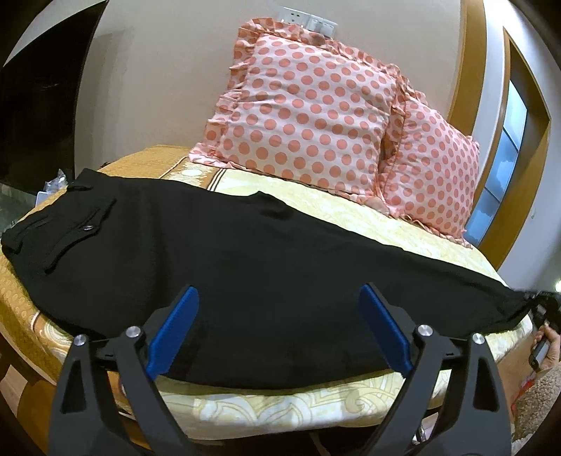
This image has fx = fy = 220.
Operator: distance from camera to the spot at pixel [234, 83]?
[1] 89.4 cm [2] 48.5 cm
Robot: 2
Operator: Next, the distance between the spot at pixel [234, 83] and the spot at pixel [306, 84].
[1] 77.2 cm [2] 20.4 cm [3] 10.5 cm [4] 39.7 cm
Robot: 2
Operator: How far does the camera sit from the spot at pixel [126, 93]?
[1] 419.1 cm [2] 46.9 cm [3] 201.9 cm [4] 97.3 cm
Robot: 2
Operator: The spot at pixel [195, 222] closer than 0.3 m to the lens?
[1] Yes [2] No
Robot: 1
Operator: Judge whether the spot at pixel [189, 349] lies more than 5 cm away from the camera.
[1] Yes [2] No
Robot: 1
